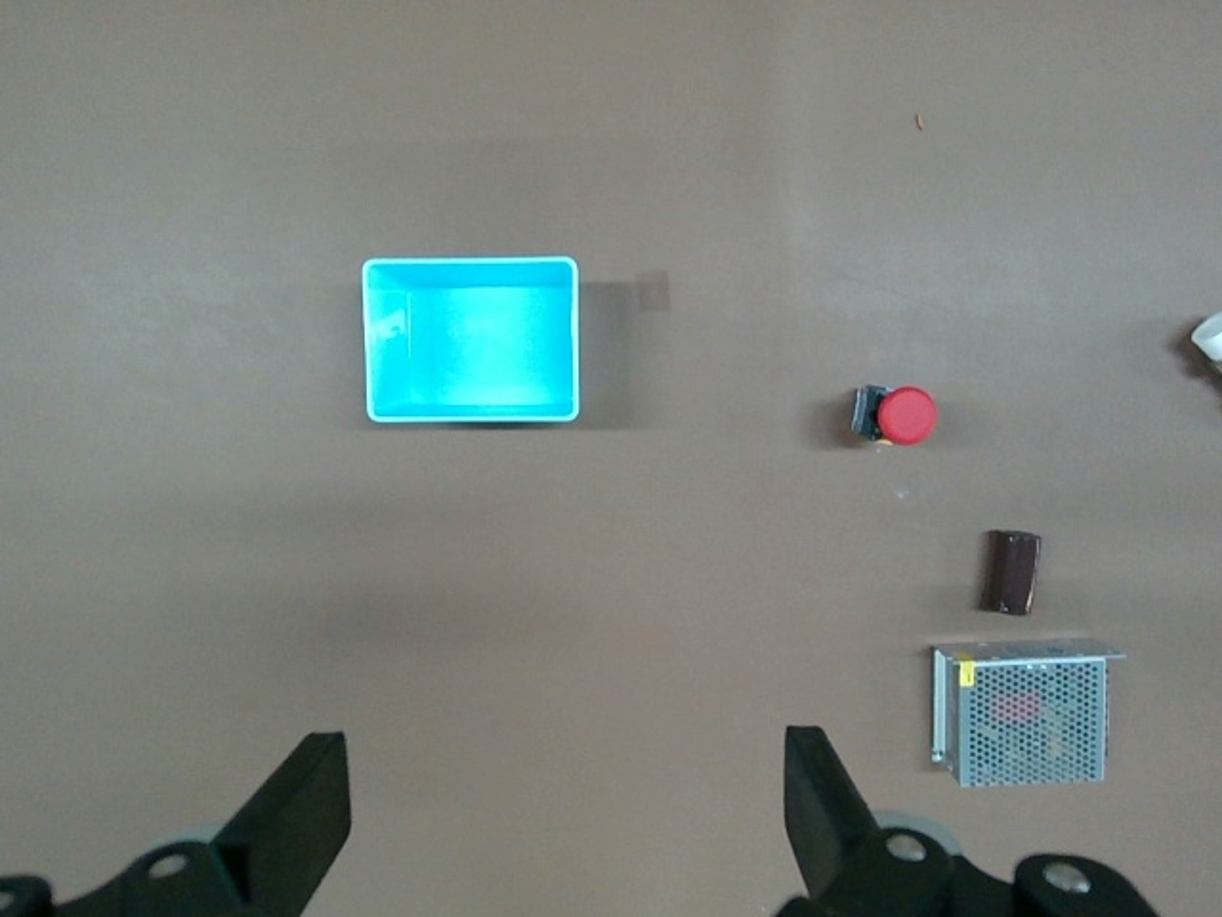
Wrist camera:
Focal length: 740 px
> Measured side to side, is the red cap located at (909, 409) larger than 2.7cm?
Yes
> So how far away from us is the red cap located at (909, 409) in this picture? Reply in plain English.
Close to 48.8cm.
